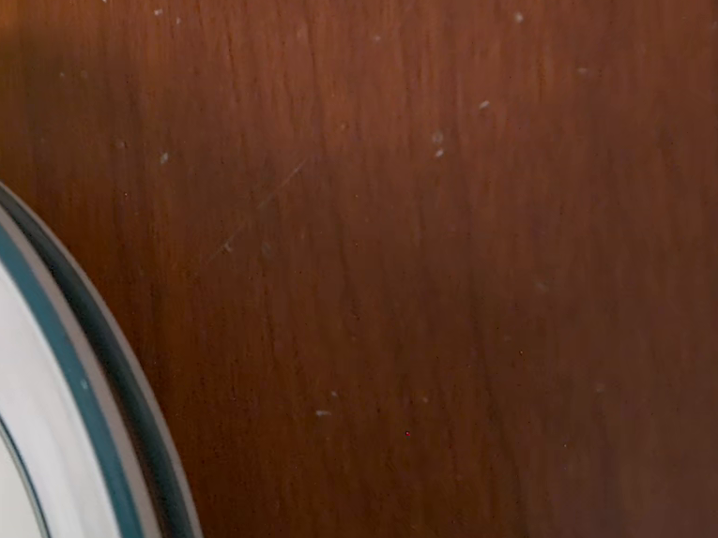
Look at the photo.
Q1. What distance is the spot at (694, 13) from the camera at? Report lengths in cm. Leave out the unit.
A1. 13

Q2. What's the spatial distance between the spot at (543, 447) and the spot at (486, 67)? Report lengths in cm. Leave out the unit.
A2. 6

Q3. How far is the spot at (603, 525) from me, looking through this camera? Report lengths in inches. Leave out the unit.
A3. 5

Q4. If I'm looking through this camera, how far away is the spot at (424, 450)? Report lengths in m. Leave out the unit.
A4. 0.13

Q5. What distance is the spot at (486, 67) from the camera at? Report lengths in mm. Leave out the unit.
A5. 129

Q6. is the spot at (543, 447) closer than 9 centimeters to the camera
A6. no

